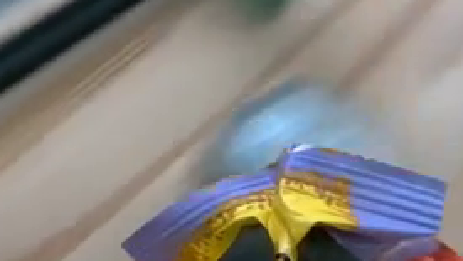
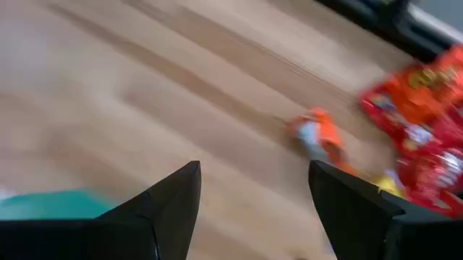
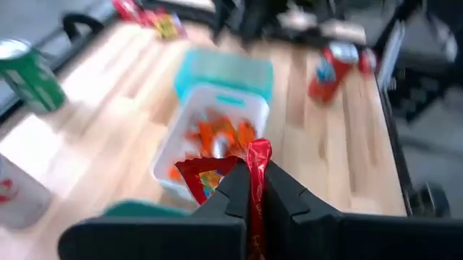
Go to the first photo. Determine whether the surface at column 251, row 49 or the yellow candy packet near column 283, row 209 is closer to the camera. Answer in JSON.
{"answer": "yellow candy packet near column 283, row 209"}
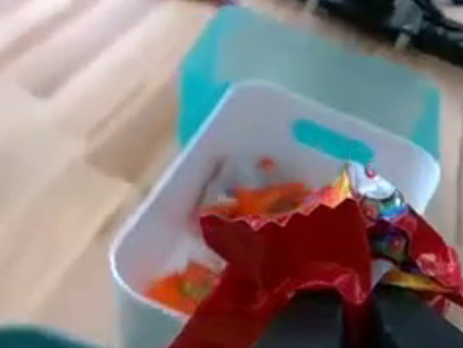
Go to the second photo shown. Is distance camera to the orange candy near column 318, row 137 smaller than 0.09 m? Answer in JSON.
{"answer": false}
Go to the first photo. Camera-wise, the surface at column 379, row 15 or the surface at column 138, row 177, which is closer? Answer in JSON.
{"answer": "surface at column 138, row 177"}
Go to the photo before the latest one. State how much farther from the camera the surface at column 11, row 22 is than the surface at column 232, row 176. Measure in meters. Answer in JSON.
{"answer_m": 1.981}
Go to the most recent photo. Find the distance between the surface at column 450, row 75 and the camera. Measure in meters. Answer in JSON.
{"answer_m": 0.671}
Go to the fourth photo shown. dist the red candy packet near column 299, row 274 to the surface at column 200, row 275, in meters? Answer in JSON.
{"answer_m": 0.256}
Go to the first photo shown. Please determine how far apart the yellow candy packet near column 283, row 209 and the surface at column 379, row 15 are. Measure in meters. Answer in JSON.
{"answer_m": 0.307}
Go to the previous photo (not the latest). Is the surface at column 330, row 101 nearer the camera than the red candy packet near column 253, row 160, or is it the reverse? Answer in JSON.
{"answer": "red candy packet near column 253, row 160"}
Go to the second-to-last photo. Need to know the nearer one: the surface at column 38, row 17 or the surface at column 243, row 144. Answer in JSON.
{"answer": "surface at column 243, row 144"}
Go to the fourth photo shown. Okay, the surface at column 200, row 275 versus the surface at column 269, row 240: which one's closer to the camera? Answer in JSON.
{"answer": "surface at column 269, row 240"}
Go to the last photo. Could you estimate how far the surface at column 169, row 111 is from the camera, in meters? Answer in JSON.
{"answer_m": 0.502}
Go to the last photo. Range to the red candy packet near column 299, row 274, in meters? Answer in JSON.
{"answer_m": 0.103}
